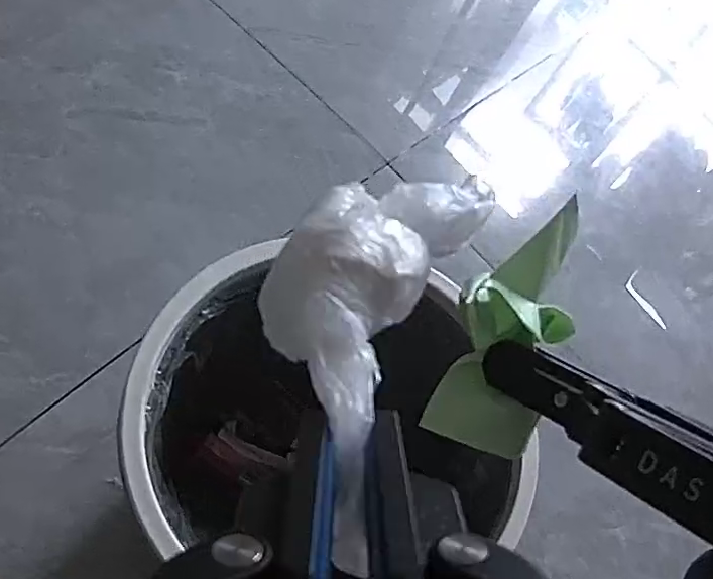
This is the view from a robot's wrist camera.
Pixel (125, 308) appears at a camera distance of 60.8 cm.
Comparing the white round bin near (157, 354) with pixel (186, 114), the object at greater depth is pixel (186, 114).
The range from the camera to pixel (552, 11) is 113.0 cm.
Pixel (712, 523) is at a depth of 12.4 cm.
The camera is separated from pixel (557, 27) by 110.2 cm.
